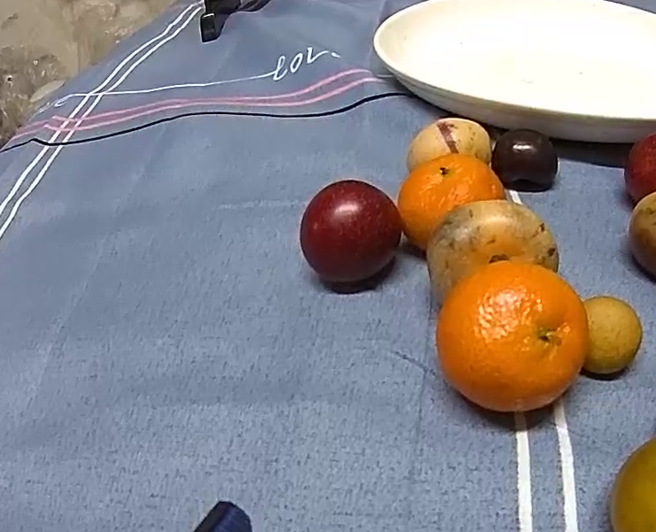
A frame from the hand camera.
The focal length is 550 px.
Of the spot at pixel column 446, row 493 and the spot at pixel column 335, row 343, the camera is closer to the spot at pixel column 446, row 493.
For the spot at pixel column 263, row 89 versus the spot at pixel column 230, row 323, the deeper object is the spot at pixel column 263, row 89.
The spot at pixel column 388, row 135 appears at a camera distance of 11.9 in.
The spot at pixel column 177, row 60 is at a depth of 18.7 in.
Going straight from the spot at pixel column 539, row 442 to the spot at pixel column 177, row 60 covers 18.1 in.
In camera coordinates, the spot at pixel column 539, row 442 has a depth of 5.9 in.
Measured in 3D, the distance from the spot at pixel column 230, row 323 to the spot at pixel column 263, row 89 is 8.9 in.
